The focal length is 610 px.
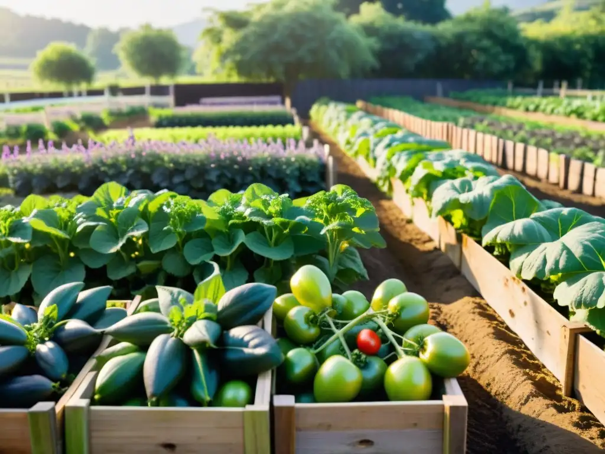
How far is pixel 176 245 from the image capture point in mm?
3439

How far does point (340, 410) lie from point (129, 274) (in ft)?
6.50

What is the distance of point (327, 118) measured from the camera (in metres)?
17.8

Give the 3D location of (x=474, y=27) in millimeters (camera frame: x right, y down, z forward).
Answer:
(10632, -12310, 37375)

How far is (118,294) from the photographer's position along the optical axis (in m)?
3.55

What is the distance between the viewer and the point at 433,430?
75.7 inches

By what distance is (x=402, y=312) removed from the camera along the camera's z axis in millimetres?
2377

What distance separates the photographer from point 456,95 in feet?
90.7

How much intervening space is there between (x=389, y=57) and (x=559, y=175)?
30.3 metres

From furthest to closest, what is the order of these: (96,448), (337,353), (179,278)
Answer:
(179,278) → (337,353) → (96,448)

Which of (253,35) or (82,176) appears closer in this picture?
(82,176)

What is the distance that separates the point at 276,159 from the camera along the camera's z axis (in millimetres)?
6707

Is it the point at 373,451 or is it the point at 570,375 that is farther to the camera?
the point at 570,375

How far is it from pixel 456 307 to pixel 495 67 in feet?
115

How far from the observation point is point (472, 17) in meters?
38.5

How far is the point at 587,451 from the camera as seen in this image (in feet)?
7.93

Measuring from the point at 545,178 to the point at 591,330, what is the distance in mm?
6442

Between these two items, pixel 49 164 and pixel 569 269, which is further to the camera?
pixel 49 164

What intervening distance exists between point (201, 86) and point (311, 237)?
74.9 feet

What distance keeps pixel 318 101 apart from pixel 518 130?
47.2 feet

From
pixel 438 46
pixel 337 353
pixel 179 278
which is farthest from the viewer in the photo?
pixel 438 46

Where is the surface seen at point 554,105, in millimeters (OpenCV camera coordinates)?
(7759, -3738, 18641)

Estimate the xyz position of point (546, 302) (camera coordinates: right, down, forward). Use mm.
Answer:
(1240, 386, 3080)
